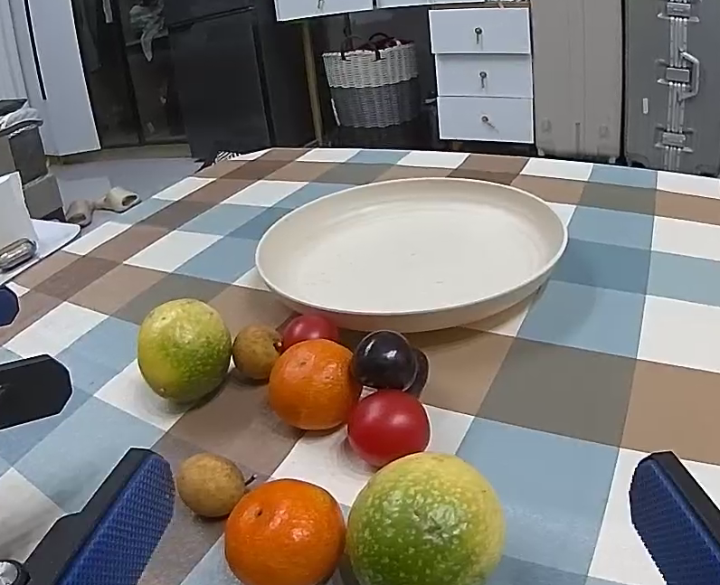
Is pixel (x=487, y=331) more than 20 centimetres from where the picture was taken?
Yes.

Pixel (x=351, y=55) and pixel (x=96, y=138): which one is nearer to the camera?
Pixel (x=351, y=55).

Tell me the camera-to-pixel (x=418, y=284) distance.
34.5 centimetres.

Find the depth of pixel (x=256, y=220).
48.9 centimetres.

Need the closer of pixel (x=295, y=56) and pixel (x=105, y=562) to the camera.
Pixel (x=105, y=562).

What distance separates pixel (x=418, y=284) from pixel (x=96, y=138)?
341.9 centimetres.

